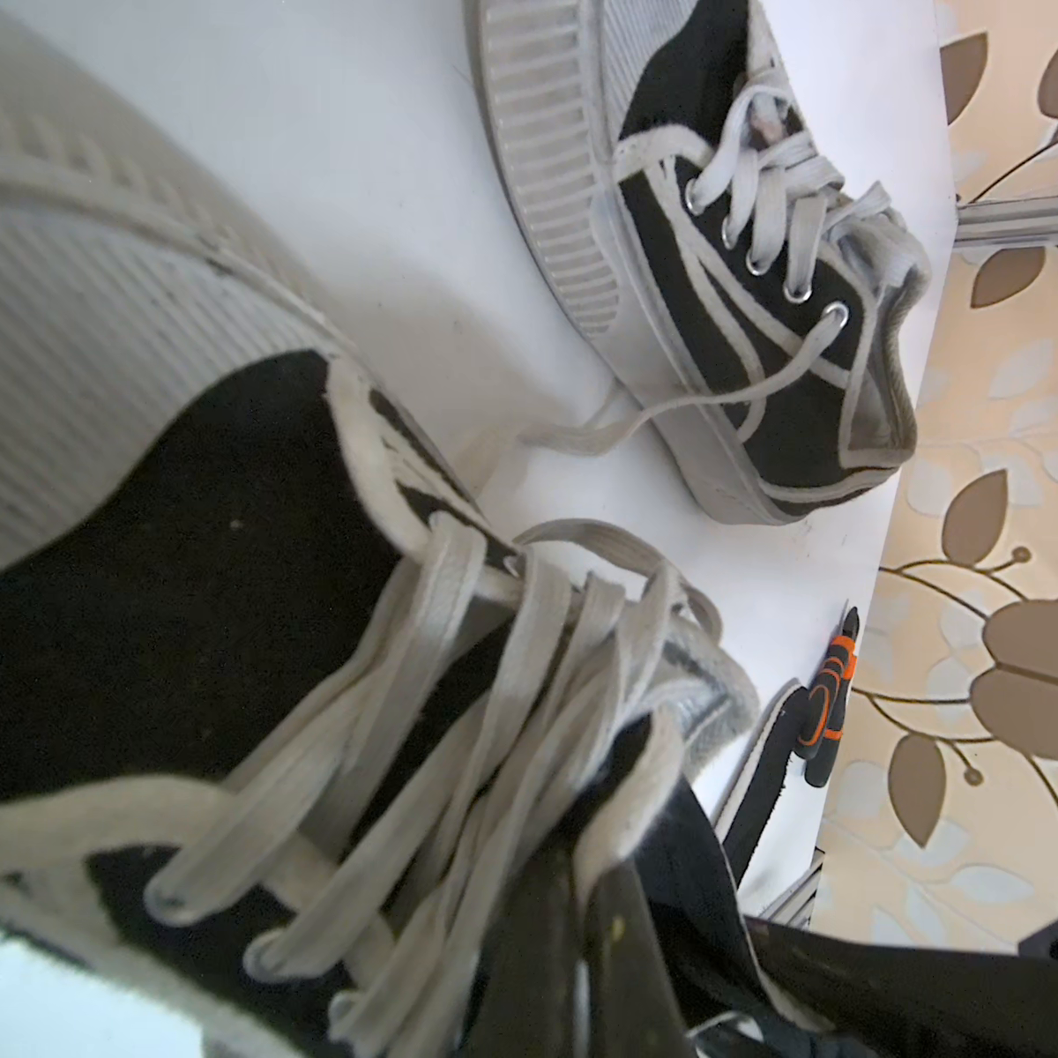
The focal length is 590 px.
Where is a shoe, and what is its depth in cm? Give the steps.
Location: (739, 284)
Endpoints: (544, 274), (903, 223)
Size in the image = √((903 − 544)² + (274 − 223)²) = 363 px
Actual size ≈ 11.2 cm
Distance = focal length × actual size ÷ size in the image = 590 × 11.2 ÷ 363 = 18.2 cm
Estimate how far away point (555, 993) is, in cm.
6.5
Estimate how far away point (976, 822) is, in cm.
62.0
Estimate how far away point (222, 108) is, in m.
0.106
